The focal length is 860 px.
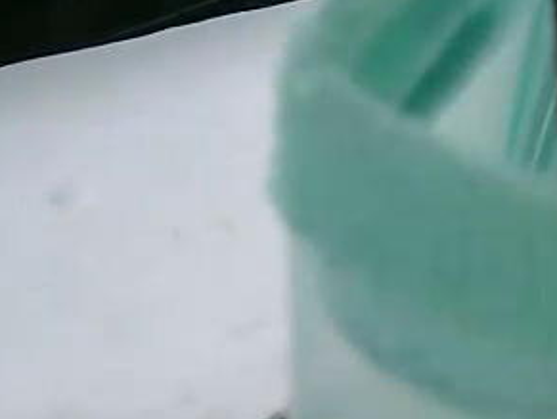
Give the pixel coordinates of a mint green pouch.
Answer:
(513,259)

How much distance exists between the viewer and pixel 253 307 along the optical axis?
334mm

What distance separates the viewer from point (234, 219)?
37.5 centimetres

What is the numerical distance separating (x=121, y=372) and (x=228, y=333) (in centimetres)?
4.0

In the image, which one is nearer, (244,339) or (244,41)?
(244,339)

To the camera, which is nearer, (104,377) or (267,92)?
(104,377)

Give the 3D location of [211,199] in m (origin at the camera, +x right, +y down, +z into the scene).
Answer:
(-0.029, -0.004, 0.385)

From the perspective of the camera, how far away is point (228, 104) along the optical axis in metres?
0.439

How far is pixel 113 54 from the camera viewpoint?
48.0 cm

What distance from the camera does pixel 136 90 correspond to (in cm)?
45.2

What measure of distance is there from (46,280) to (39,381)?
0.052 metres

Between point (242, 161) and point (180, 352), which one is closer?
point (180, 352)

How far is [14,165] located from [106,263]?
0.084 metres

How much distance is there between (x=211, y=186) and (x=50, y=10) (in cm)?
25.6

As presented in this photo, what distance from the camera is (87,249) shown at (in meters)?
0.368

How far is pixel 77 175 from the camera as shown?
15.96 inches

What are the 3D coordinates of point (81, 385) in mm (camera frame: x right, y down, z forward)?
(-69, 62, 313)

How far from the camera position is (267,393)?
30.2 cm
